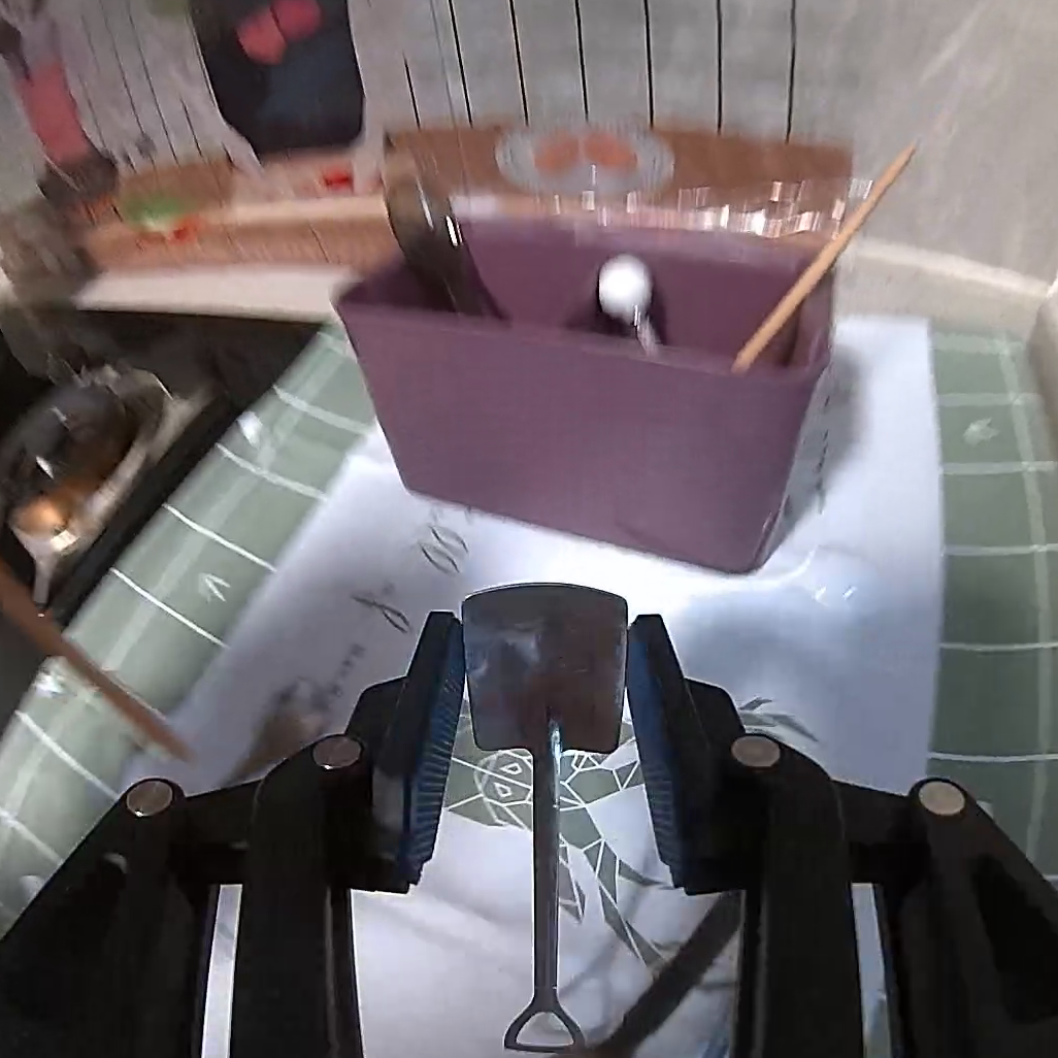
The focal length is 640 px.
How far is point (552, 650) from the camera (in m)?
0.124
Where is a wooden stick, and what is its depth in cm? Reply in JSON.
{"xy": [825, 259], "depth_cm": 21.1}
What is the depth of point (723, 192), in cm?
35.1
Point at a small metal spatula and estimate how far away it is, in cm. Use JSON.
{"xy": [544, 650], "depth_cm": 12.4}
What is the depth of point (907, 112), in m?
0.268
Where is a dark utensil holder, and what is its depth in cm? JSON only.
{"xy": [533, 417], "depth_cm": 23.7}
